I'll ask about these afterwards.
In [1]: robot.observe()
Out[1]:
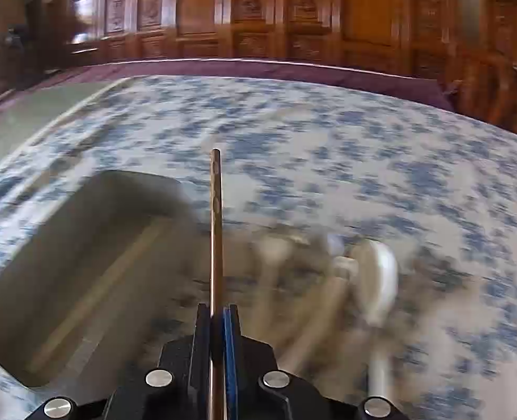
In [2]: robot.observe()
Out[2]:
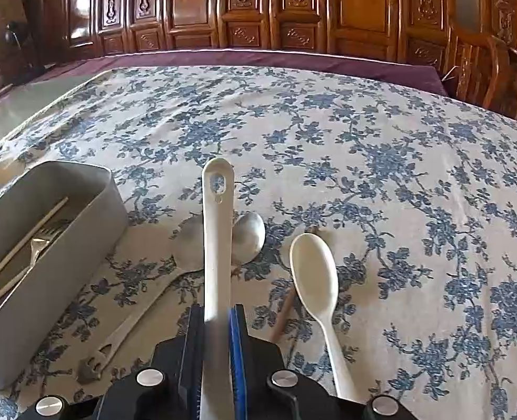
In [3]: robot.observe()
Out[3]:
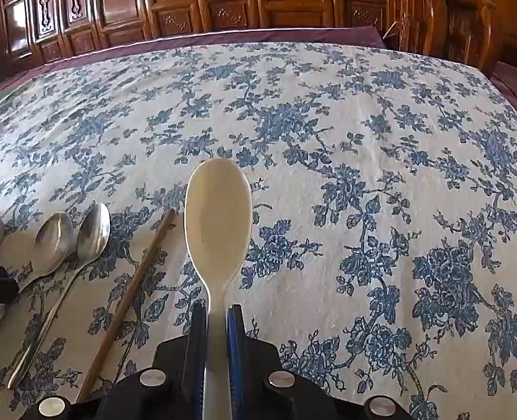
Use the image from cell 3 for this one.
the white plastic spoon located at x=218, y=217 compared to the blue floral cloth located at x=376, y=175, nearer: the white plastic spoon
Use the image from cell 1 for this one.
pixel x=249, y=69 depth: 43.0 inches
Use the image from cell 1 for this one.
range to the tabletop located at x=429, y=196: 13.7 inches
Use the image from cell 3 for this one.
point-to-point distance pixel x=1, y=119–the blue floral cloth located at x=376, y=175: 24.8 inches
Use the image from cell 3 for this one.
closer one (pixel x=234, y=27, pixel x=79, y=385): pixel x=79, y=385
